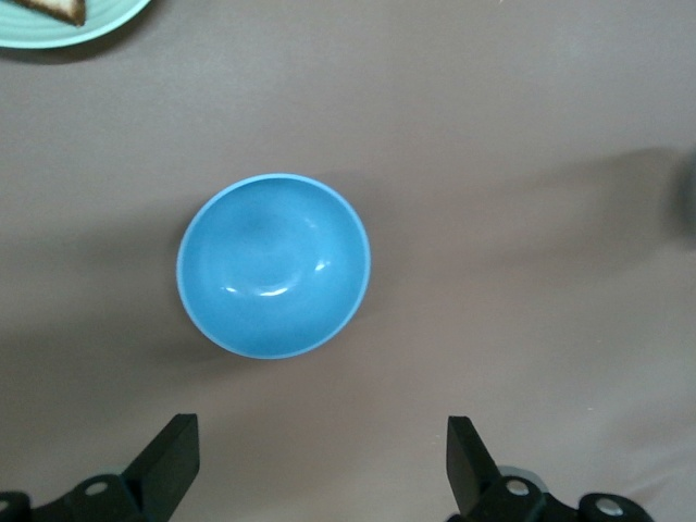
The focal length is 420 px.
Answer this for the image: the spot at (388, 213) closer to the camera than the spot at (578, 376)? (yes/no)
yes
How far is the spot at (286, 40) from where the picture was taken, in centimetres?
About 30.9 cm from the camera.
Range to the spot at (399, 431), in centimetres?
Depth: 44.3 cm.
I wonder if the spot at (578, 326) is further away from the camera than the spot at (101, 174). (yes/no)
yes
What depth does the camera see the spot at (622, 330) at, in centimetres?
The camera is 52.7 cm from the spot at (622, 330).
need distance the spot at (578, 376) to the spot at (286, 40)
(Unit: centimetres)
It comes to 49.5 cm.
